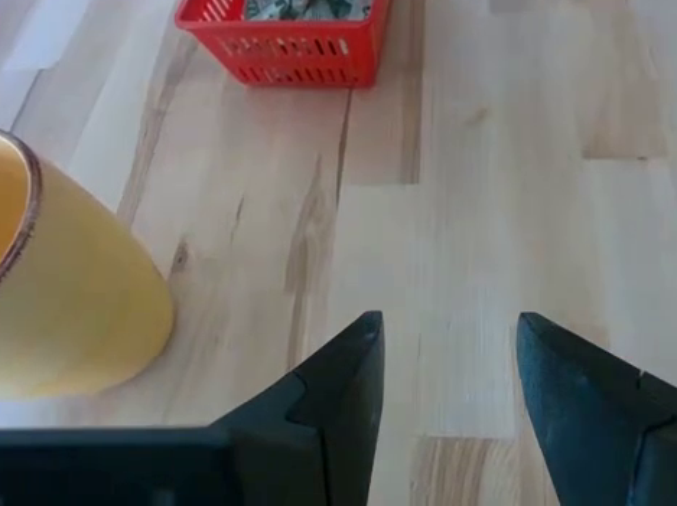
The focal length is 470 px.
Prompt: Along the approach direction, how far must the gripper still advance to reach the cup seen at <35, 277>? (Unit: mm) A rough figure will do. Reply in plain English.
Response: Close to 34 millimetres.

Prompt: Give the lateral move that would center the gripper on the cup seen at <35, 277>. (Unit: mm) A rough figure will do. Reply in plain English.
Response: That's 126 millimetres to the left.

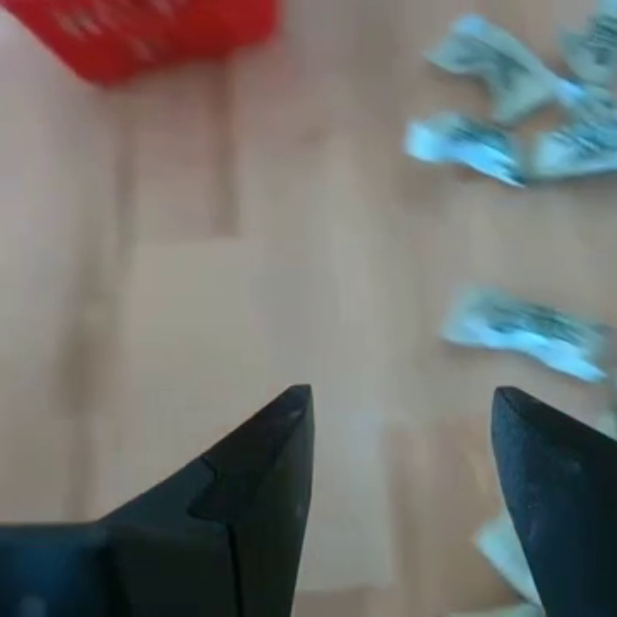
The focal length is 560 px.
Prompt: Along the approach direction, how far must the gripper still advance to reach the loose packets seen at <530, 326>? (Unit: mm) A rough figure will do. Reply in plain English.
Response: Close to 81 millimetres.

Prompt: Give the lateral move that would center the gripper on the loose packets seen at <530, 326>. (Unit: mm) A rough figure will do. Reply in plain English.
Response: That's 50 millimetres to the right.

